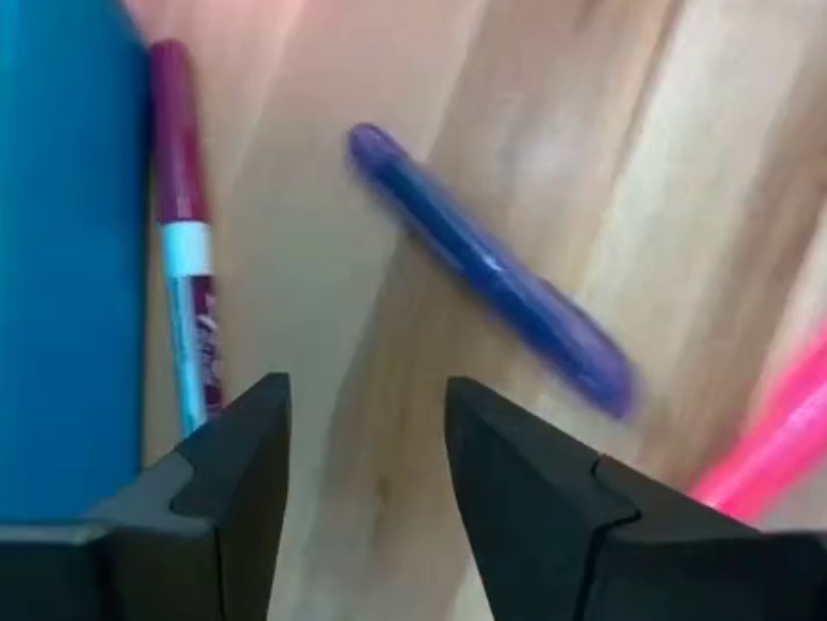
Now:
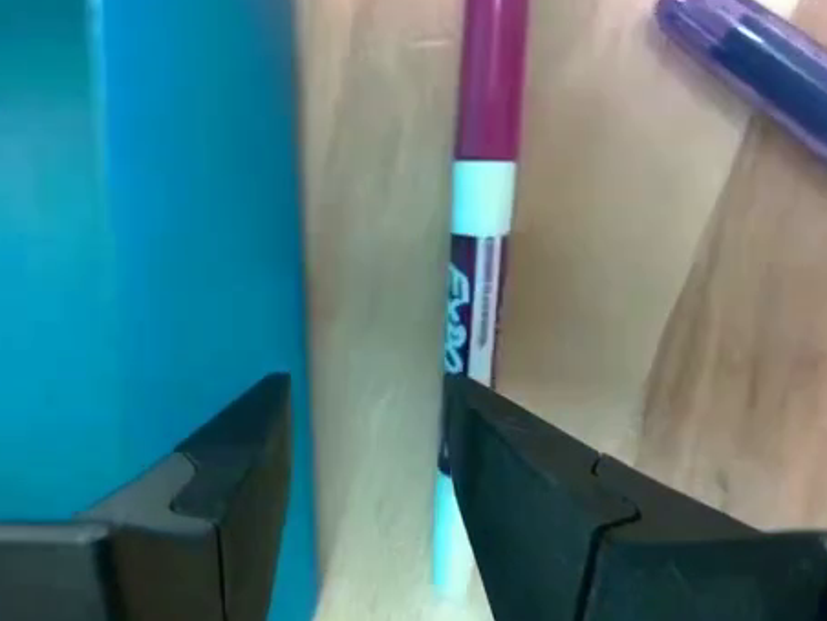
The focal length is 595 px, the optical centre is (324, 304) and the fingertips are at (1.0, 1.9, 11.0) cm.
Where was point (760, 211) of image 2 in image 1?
[409, 290]
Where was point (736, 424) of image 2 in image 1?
[393, 442]
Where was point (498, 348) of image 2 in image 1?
[216, 367]
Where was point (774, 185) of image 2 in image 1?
[418, 273]
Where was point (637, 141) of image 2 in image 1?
[333, 230]
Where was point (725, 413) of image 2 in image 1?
[386, 433]
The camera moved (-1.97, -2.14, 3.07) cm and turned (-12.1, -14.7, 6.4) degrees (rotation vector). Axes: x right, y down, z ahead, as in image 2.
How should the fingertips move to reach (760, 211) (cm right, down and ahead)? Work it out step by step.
In image 1: (409, 290)
Lens distortion: small
Corrected for the turn = (409, 290) rotated by (12.1, 14.7, -6.4) degrees = (570, 136)
Parallax in x = 570 - 760 = -190 px
Pixels from centre = 570 - 324 = 246 px
Depth = (focal length × move right - pixels from centre × move ahead) / parallax = (595 × (-1.97) - 246 × 3.07) / (-190) = (-1172.15 - 755.22) / (-190) = -1927.37 / (-190) = 10.1 cm
Right of the camera = (x - centre x) × depth / focal length = (760 - 324) × 10.1 / 595 = 7.4 cm
Down from the camera = (y - centre y) × depth / focal length = (211 - 304) × 10.1 / 595 = -1.6 cm
Offset = (right, down, depth) - fingertips = (7.4, -1.6, 10.1) - (1.0, 1.9, 11.0) = (6.4, -3.5, -0.9) cm
Would the fingertips close on that exact spot? no
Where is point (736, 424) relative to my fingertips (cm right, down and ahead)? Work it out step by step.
In image 1: (393, 442)
Lens distortion: small
Corrected for the turn = (393, 442) rotated by (12.1, 14.7, -6.4) degrees = (561, 301)
Parallax in x = 561 - 736 = -175 px
Pixels from centre = 561 - 324 = 237 px
Depth = (focal length × move right - pixels from centre × move ahead) / parallax = (595 × (-1.97) - 237 × 3.07) / (-175) = (-1172.15 - 727.59) / (-175) = -1899.74 / (-175) = 10.9 cm
Right of the camera ≈ 7.7 cm
Down from the camera ≈ 2.2 cm
Offset = (right, down, depth) - fingertips = (7.7, 2.2, 10.9) - (1.0, 1.9, 11.0) = (6.7, 0.3, -0.1) cm
Would the fingertips close on that exact spot? no
